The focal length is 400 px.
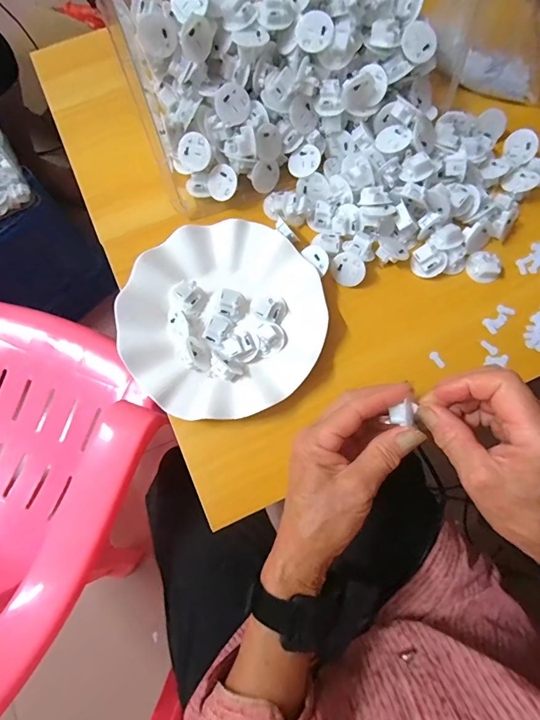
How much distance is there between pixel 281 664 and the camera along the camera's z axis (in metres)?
0.285

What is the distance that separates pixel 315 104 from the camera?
1.263 feet

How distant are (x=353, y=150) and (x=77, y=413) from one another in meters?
0.526

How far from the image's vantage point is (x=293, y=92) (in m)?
0.372

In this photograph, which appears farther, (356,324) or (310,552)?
(356,324)

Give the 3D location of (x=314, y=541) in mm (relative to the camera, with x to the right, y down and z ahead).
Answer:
(29, 119, 265)

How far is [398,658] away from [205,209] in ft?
1.440

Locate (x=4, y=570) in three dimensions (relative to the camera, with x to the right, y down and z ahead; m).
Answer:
(-0.341, 0.271, 0.519)

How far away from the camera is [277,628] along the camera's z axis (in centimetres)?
27.4

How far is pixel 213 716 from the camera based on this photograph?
0.899 feet

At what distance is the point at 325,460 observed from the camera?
0.274 metres

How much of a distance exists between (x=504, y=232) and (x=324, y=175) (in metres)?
0.184

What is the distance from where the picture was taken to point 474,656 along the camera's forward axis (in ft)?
1.034

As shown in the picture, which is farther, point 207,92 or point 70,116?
point 70,116

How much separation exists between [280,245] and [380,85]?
17.0 cm

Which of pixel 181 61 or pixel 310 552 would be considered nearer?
pixel 310 552

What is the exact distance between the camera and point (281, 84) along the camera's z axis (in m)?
0.368

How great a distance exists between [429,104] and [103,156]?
0.352 meters

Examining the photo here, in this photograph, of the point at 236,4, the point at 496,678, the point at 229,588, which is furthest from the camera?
the point at 229,588

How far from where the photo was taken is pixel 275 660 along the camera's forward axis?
283 millimetres

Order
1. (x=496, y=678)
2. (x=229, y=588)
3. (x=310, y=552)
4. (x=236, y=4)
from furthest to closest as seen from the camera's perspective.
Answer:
(x=229, y=588) → (x=236, y=4) → (x=496, y=678) → (x=310, y=552)

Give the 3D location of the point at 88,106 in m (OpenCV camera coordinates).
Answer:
(-0.212, -0.295, 0.471)

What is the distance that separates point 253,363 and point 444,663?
0.283 metres
